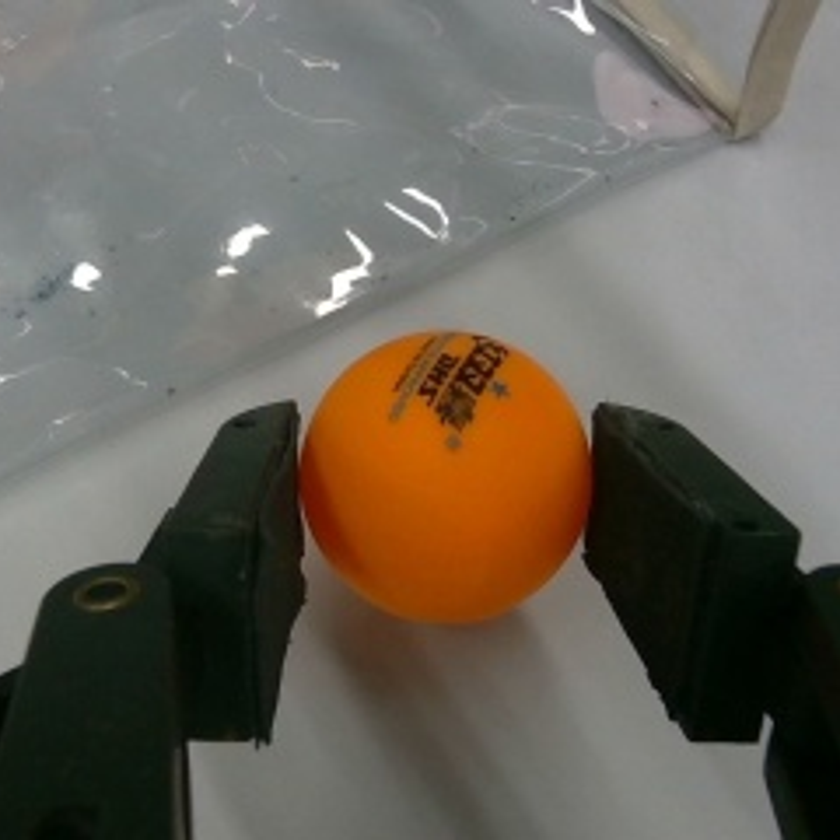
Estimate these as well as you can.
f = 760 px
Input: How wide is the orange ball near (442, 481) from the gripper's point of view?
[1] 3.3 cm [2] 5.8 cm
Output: 1
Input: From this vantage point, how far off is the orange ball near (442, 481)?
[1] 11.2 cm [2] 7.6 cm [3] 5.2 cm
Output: 2
